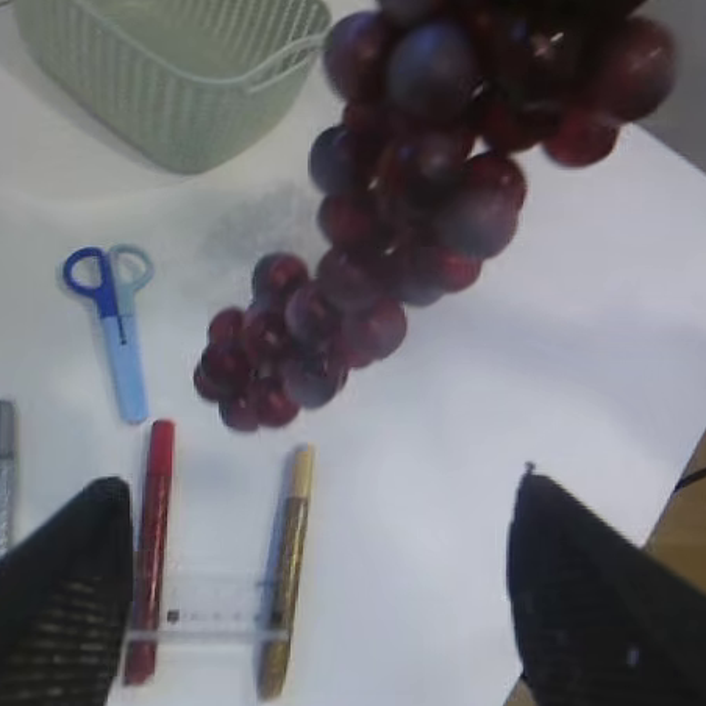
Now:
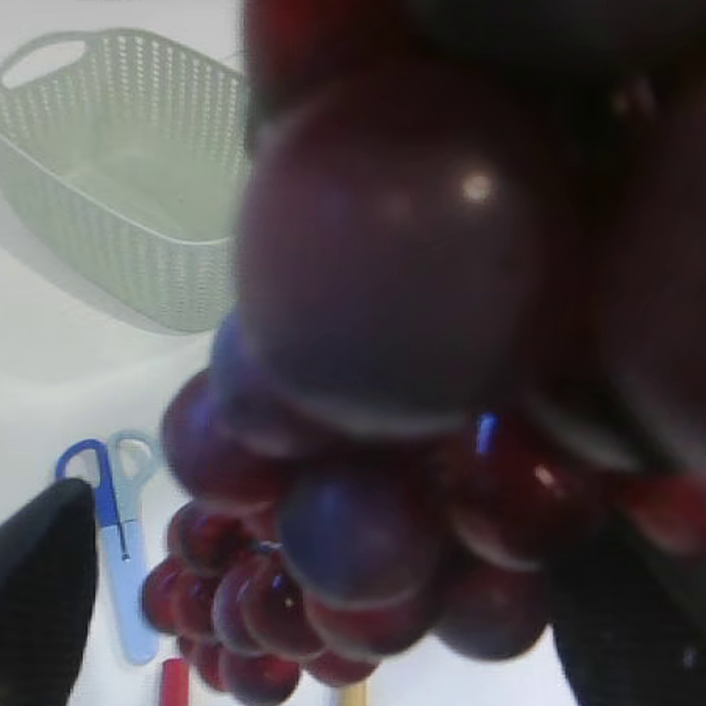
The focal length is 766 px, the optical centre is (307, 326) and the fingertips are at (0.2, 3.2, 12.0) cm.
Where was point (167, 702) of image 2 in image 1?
[155, 452]
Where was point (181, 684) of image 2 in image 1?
[168, 440]
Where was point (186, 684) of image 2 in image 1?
[172, 440]
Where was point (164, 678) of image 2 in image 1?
[153, 435]
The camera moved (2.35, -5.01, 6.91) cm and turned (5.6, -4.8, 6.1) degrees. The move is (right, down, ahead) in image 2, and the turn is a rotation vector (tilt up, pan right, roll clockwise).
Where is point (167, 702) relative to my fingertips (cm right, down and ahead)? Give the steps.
In image 1: (155, 452)
Lens distortion: small
With the camera's turn undone = (155, 452) rotated by (-5.6, 4.8, -6.1) degrees = (236, 541)
Parallax in y = 541 - 702 = -161 px
Pixels from centre = 541 - 326 = 215 px
Depth = (focal length * move down - pixels from centre * move ahead) / parallax = (766 * (-5.01) - 215 * 6.91) / (-161) = (-3837.66 - 1485.65) / (-161) = -5323.31 / (-161) = 33.1 cm
Right of the camera: about -6.0 cm
Down from the camera: about 16.1 cm
From the fingertips = (right, down, depth) - fingertips = (-6.0, 16.1, 33.1) - (0.2, 3.2, 12.0) = (-6.2, 12.9, 21.1) cm
Between the fingers? no
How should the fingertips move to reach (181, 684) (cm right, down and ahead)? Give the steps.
In image 1: (168, 440)
Lens distortion: small
With the camera's turn undone = (168, 440) rotated by (-5.6, 4.8, -6.1) degrees = (248, 527)
Parallax in y = 527 - 684 = -157 px
Pixels from centre = 527 - 326 = 201 px
Depth = (focal length * move down - pixels from centre * move ahead) / parallax = (766 * (-5.01) - 201 * 6.91) / (-157) = (-3837.66 - 1388.91) / (-157) = -5226.57 / (-157) = 33.3 cm
Right of the camera: about -5.4 cm
Down from the camera: about 15.4 cm
From the fingertips = (right, down, depth) - fingertips = (-5.4, 15.4, 33.3) - (0.2, 3.2, 12.0) = (-5.6, 12.2, 21.3) cm
Between the fingers? no
